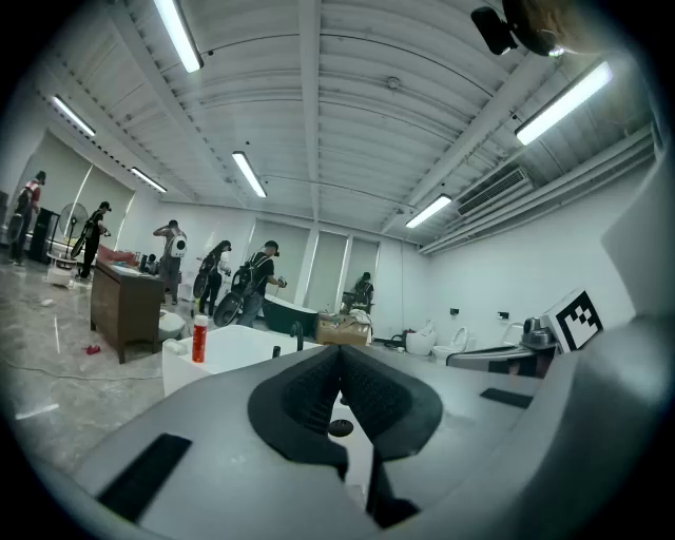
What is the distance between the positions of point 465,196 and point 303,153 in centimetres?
300.9

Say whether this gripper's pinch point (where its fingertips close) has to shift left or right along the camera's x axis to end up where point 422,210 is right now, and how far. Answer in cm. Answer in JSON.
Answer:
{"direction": "right", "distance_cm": 151.4}

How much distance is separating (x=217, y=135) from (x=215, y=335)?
306.2 centimetres

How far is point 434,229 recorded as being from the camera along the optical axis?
387.6 cm

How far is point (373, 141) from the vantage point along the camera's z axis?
1.91 m

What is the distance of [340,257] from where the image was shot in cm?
446.6

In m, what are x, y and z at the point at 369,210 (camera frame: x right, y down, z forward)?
(0.711, -1.320, 3.750)

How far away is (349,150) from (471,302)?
3.80 metres

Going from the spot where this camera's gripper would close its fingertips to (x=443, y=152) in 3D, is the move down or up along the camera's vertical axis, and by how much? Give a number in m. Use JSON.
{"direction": "up", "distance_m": 1.644}

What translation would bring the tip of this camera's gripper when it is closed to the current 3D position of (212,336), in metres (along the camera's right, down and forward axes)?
(-0.899, 0.453, 0.774)

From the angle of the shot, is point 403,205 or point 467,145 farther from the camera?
point 403,205

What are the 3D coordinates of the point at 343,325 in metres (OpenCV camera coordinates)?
(0.051, 1.079, 2.724)

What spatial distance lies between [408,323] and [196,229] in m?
6.93

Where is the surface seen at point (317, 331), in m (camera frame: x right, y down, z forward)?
(-0.391, 1.174, 2.650)

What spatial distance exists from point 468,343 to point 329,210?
4.33m

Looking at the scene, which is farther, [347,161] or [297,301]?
[297,301]

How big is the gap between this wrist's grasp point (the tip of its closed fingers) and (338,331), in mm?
2642

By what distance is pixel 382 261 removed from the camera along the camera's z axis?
4.50m

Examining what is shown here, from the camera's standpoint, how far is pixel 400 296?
4.37 meters

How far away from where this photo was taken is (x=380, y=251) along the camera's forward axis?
14.919 feet

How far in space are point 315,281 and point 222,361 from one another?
3.53 metres

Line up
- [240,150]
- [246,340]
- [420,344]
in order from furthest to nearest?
1. [420,344]
2. [240,150]
3. [246,340]

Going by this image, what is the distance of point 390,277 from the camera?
444.2 cm

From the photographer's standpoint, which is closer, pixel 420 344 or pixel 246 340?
pixel 246 340

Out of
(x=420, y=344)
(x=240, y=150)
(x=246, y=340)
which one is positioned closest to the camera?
(x=246, y=340)

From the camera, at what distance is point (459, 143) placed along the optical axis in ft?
4.71

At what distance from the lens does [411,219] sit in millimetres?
3095
